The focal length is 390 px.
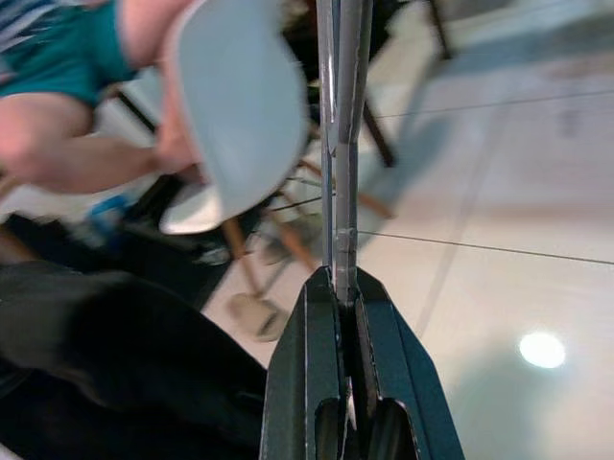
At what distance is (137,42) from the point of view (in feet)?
2.97

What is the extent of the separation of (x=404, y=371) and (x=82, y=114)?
3.174 feet

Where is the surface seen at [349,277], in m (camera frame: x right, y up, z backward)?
(0.010, -0.012, -0.089)

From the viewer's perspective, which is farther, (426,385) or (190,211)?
(190,211)

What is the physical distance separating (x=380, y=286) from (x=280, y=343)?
2.6 centimetres

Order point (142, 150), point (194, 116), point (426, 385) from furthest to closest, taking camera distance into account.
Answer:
point (142, 150), point (194, 116), point (426, 385)

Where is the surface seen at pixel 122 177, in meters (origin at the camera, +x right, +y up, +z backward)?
(-0.411, 0.103, -0.878)

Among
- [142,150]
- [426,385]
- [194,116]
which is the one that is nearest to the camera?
[426,385]

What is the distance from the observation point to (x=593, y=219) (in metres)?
0.83

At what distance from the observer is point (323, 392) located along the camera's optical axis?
0.218 feet

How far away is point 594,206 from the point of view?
84.5cm

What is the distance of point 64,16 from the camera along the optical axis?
882 millimetres

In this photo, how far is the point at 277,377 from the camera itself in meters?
0.07

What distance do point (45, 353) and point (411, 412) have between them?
16.1 cm

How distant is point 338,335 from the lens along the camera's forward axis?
3.03 inches

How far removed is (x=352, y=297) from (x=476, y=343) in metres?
0.82

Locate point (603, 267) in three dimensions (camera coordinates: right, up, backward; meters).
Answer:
(0.590, -0.088, -0.762)

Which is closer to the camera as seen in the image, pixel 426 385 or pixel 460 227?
pixel 426 385

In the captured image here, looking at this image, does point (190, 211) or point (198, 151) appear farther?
point (190, 211)

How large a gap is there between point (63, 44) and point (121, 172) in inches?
12.53

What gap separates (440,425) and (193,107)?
0.67m

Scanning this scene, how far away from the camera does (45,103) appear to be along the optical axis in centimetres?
80.7

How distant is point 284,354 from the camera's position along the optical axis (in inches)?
3.03
